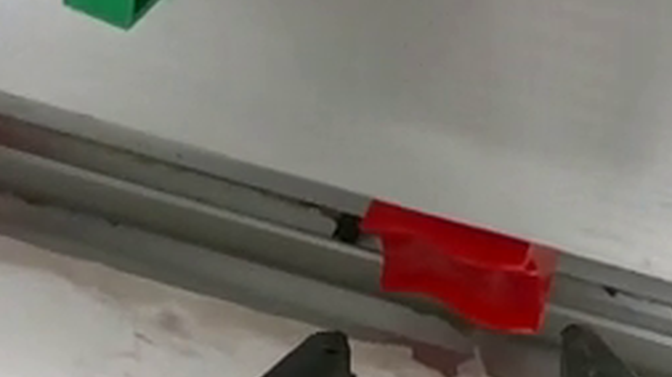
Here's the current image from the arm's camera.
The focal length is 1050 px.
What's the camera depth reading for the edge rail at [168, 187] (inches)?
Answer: approx. 7.8 inches
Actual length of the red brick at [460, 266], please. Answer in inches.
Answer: approx. 1.2 inches
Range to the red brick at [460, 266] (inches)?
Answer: approx. 6.9 inches
